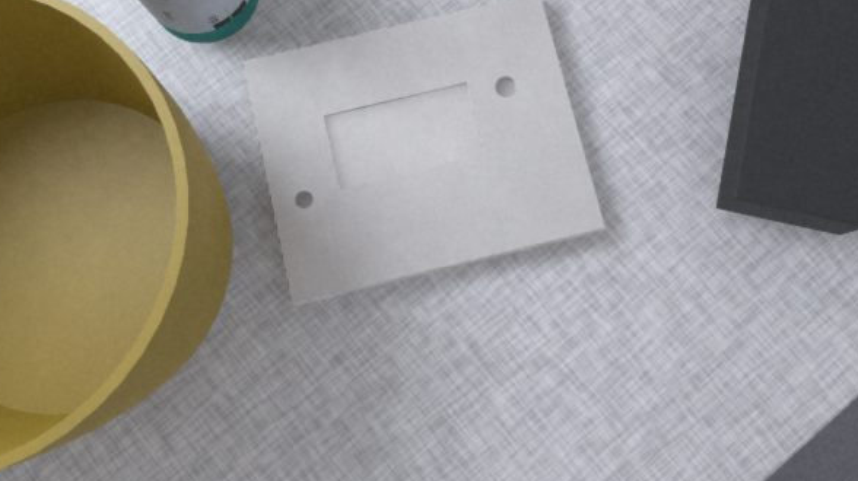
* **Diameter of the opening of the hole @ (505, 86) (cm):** 1.1 centimeters
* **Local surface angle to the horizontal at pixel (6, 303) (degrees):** 0°
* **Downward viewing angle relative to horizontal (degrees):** 83°
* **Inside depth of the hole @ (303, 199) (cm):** 0.6 centimeters
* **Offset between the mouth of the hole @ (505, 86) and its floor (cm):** 0.5 centimeters
